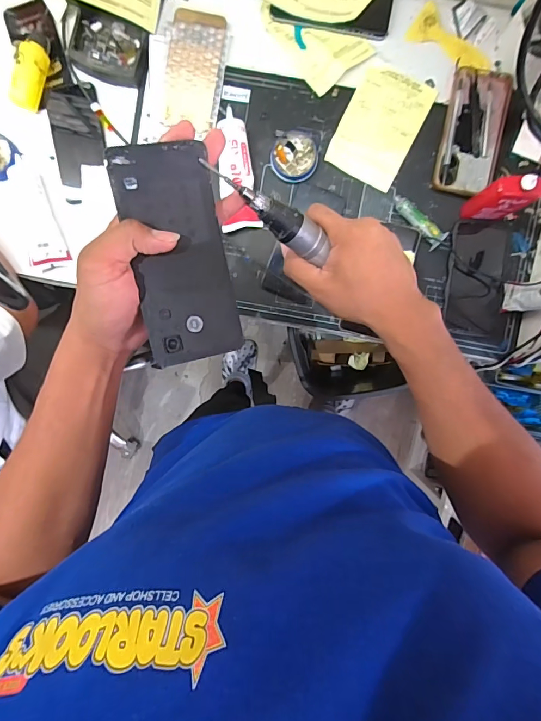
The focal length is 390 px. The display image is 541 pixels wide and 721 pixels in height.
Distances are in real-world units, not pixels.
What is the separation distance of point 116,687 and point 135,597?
30 millimetres

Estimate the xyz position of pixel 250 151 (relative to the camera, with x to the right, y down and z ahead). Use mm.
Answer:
(-28, -293, 552)

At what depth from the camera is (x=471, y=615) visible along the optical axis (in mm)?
170

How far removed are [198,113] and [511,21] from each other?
416 mm

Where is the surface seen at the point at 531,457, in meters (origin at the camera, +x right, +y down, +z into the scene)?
(0.219, 0.081, 0.329)

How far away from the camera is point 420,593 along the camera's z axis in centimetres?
17.0

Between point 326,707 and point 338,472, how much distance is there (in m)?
0.16

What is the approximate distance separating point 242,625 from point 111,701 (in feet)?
0.16

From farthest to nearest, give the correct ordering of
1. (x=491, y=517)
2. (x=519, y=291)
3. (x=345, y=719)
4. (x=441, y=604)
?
(x=519, y=291) → (x=491, y=517) → (x=441, y=604) → (x=345, y=719)

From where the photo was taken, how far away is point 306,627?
15.7 cm

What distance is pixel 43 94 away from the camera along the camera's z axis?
0.55 metres

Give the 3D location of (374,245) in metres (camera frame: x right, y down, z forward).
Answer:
(0.089, -0.099, 0.338)

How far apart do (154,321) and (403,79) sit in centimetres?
50.3

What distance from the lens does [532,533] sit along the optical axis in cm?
31.3

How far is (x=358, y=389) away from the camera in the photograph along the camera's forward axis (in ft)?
3.37

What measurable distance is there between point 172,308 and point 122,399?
1161 millimetres

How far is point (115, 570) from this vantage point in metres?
0.18

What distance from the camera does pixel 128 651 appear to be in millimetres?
147

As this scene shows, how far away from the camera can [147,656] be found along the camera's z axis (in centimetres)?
14.5

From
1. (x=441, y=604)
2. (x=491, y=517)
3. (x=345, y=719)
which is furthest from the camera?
(x=491, y=517)

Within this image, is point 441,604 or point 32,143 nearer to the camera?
point 441,604

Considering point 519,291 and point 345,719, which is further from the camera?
point 519,291

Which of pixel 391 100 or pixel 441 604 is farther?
pixel 391 100
